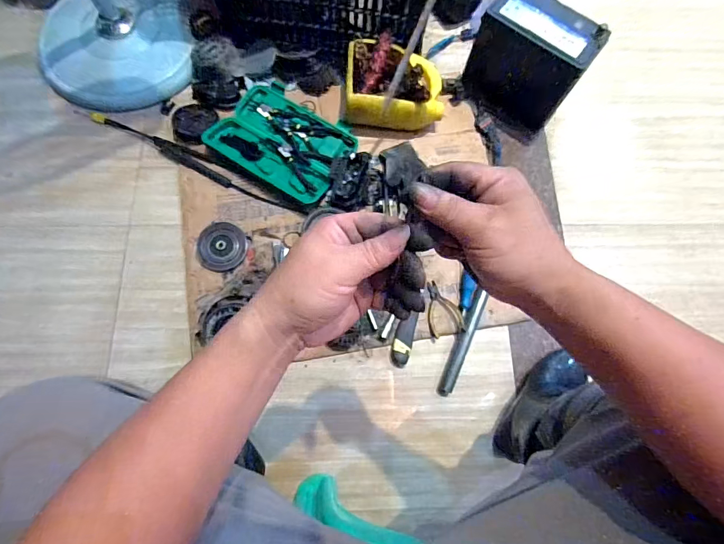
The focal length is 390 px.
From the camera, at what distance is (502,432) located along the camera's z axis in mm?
755

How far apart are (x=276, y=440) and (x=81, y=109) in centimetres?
87.8

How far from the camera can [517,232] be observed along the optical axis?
9.89 inches

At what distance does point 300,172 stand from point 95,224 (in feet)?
1.51

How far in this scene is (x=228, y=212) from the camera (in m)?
0.86

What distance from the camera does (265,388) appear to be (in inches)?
11.02

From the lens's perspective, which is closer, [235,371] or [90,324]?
[235,371]

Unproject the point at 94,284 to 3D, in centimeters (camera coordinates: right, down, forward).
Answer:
(-55.0, 2.6, 80.7)

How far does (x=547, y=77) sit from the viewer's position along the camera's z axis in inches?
32.56

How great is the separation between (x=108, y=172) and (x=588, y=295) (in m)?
0.98

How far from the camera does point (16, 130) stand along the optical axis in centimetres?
91.0

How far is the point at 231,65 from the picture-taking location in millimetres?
925

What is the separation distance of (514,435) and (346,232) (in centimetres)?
59.7

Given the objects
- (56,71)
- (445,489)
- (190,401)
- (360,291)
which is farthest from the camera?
(56,71)

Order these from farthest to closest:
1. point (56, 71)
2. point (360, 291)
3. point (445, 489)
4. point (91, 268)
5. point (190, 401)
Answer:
point (56, 71)
point (91, 268)
point (445, 489)
point (360, 291)
point (190, 401)

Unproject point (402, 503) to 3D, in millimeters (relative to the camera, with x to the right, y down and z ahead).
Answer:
(75, 425, 721)

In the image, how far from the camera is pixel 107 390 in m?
0.36

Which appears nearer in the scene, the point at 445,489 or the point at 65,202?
the point at 445,489

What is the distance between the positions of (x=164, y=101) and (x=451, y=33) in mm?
749

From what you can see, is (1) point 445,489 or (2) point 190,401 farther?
(1) point 445,489

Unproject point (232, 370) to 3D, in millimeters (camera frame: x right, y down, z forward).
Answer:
(-86, 65, 260)

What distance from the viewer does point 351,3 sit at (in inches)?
33.78

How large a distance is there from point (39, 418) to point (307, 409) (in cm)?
48.7
